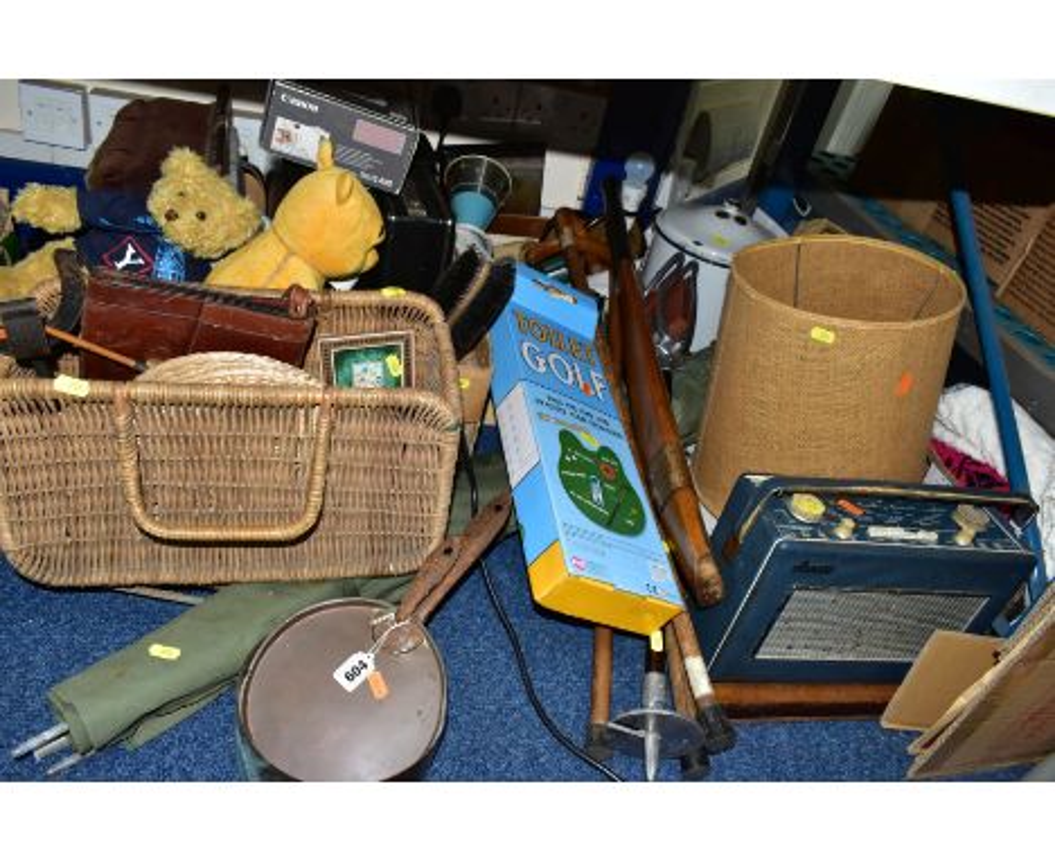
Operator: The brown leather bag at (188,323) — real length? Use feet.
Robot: 0.9
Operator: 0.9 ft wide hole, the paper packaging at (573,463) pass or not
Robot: yes
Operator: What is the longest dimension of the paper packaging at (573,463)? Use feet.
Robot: 1.5
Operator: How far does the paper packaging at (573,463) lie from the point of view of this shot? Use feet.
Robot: 5.4
